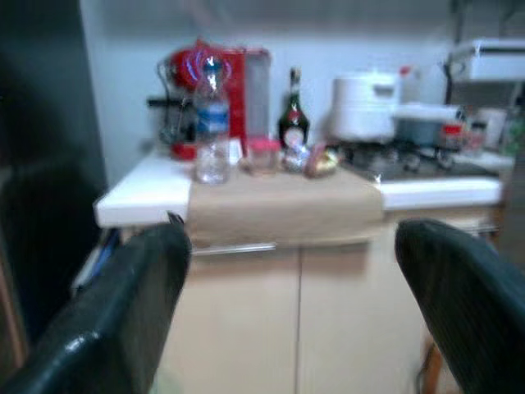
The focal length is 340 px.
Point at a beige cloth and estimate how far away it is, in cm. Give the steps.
Pixel: (283, 208)
Edges: (188, 209), (381, 205)
Span in pixels = √((381 - 188)² + (209 - 205)²) = 193 px
Actual span ≈ 32.5 cm
Distance = focal length × actual span / span in pixels = 340 × 32.5 / 193 = 57.3 cm
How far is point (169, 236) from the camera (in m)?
0.089
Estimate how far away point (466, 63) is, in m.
1.057
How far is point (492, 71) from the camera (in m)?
1.036
